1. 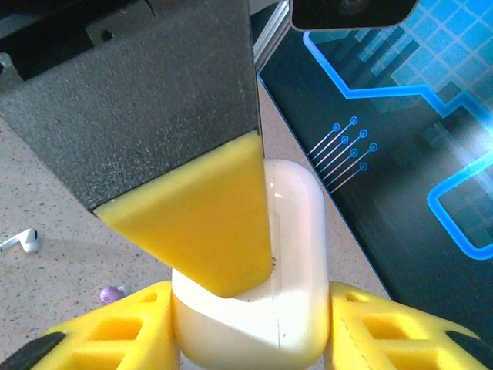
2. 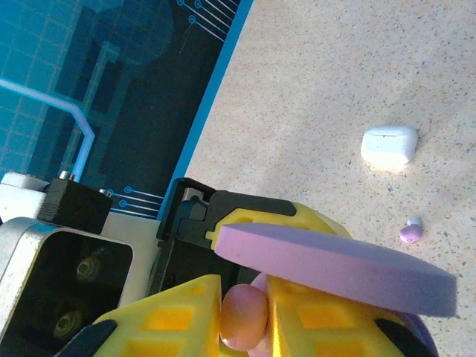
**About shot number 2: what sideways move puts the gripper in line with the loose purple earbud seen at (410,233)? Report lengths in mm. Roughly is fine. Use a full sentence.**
Lining my fingers up with the loose purple earbud seen at (410,233) takes a sideways move of 173 millimeters right.

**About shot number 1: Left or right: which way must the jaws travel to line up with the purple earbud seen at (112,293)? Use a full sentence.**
For alignment with the purple earbud seen at (112,293), the direction of travel is left.

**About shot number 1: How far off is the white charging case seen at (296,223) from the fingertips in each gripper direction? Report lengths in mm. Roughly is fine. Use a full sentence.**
To touch the white charging case seen at (296,223), the robot must shift its gripper 11 millimeters right, 31 millimeters up and 4 millimeters back.

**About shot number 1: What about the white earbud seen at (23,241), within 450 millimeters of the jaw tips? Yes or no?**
yes

